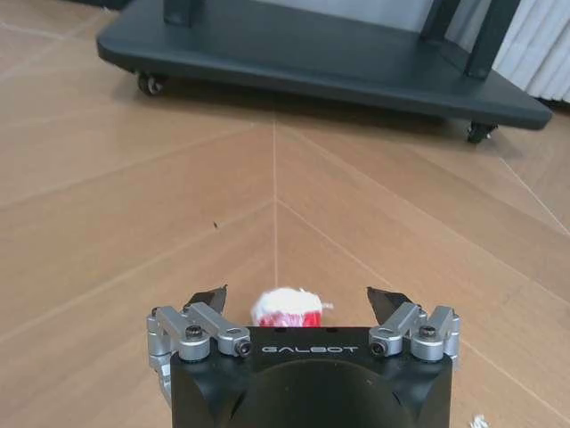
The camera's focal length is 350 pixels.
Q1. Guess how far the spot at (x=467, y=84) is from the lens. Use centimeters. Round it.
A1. 58

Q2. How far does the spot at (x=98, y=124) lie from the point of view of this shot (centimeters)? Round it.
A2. 45

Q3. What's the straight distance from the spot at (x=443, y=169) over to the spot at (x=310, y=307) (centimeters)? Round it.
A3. 39

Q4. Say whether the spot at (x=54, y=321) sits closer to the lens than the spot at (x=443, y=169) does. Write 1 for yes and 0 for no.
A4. 1

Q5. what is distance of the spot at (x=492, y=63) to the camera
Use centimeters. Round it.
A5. 60

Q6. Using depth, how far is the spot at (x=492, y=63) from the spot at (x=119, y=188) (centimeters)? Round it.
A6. 63

